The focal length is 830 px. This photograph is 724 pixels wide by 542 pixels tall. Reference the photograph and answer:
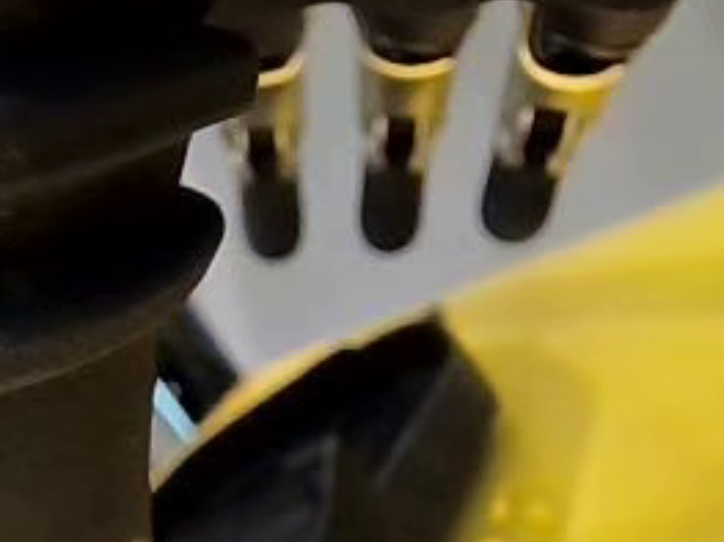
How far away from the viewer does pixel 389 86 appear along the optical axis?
0.149 meters

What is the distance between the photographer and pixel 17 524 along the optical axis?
0.072 m

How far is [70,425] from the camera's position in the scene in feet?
0.217

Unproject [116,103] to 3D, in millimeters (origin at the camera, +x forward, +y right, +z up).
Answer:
(55, -16, 11)

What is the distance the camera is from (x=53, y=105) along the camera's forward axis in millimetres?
51

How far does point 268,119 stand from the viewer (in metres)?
0.170

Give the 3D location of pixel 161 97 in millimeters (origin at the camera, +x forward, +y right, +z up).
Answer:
(59, -14, 12)

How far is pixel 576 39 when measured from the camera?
0.408 ft

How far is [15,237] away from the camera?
0.056 m

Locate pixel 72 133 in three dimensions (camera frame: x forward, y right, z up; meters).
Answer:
(0.053, -0.018, 0.009)

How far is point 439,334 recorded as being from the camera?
330 mm

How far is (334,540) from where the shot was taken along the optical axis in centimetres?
22.0
